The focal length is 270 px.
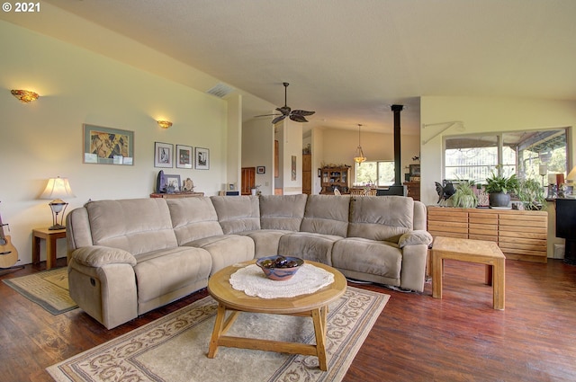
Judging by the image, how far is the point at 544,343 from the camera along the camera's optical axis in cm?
194

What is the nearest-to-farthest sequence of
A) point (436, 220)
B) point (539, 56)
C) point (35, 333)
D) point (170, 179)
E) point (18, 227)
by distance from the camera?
point (35, 333), point (539, 56), point (18, 227), point (436, 220), point (170, 179)

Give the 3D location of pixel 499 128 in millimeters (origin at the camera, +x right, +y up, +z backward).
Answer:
(3599, 1054, -4617)

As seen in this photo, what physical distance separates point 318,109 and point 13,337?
663 cm

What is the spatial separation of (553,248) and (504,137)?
195 cm

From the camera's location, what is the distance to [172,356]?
1.77 m

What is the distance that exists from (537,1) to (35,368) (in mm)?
4413

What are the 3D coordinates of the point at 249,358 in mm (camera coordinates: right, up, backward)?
(-244, -1069, -1736)

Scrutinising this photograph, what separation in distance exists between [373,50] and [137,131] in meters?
4.30

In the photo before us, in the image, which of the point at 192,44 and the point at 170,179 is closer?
the point at 192,44

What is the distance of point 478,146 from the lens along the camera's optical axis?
5074mm

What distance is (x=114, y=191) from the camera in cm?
477

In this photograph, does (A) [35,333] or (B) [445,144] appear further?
(B) [445,144]

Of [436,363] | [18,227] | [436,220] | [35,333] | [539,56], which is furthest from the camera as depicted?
[436,220]

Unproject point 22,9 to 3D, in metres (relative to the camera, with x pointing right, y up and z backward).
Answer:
(-3.29, 2.25, -3.37)

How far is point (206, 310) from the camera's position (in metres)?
2.43

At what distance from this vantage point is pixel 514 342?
6.40 feet

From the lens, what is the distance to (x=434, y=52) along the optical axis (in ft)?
10.9

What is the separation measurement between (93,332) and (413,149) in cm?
1020

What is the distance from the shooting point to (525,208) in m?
4.25

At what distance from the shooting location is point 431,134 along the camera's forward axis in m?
5.16

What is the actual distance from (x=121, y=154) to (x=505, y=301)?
5.81 meters

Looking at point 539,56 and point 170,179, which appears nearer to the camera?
point 539,56
